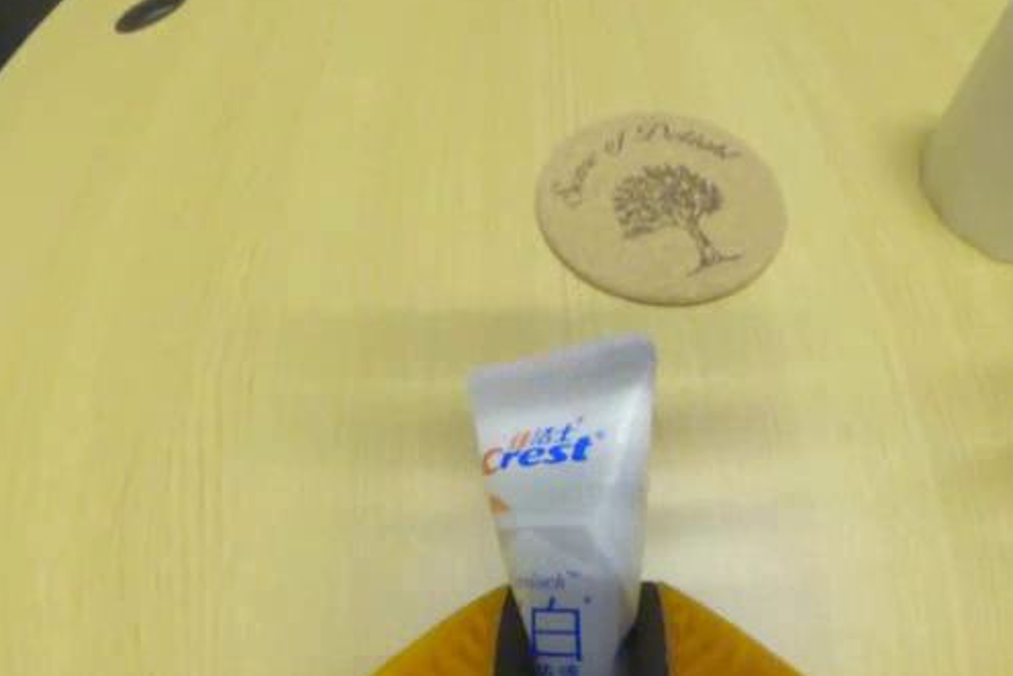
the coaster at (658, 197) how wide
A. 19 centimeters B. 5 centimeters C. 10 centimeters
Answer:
C. 10 centimeters
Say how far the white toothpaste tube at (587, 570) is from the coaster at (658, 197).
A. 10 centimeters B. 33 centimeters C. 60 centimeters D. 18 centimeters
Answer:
D. 18 centimeters
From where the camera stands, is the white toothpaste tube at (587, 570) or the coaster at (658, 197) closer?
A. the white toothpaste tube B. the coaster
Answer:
A. the white toothpaste tube
